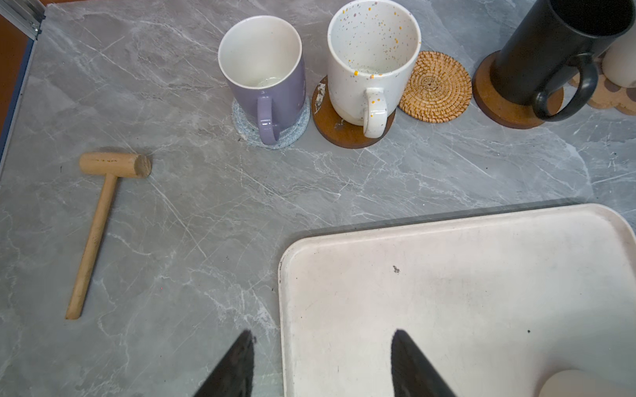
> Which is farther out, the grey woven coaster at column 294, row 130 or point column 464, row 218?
the grey woven coaster at column 294, row 130
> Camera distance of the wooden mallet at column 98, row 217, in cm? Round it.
31 centimeters
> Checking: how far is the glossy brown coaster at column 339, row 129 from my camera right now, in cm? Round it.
33 centimeters
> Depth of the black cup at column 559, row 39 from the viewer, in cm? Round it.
25 centimeters
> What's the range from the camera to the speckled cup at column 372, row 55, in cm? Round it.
32 centimeters
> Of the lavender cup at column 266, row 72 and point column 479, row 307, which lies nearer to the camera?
point column 479, row 307
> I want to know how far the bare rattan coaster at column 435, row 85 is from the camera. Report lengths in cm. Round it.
35 centimeters
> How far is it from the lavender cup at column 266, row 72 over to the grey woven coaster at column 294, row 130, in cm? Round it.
8 centimeters
